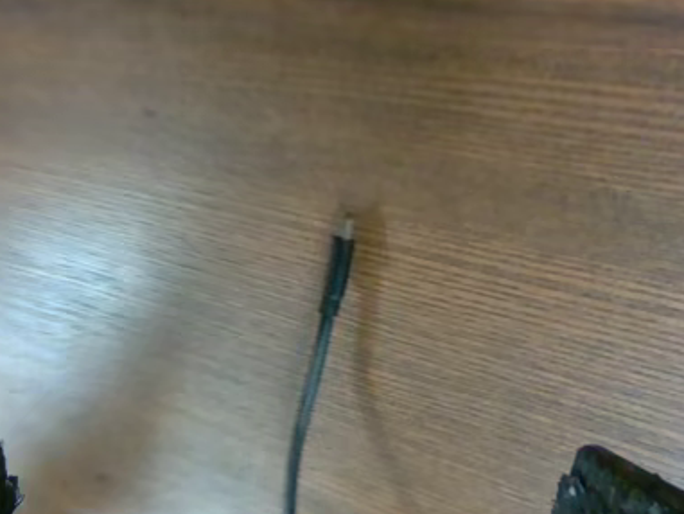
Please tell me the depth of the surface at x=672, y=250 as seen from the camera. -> 15.6 cm
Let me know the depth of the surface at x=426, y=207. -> 17.7 cm
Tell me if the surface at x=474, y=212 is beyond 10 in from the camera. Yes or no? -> no
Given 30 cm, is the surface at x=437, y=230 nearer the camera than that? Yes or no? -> yes
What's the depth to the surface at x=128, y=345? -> 24.3 cm
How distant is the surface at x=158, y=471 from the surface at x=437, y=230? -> 17.6 cm
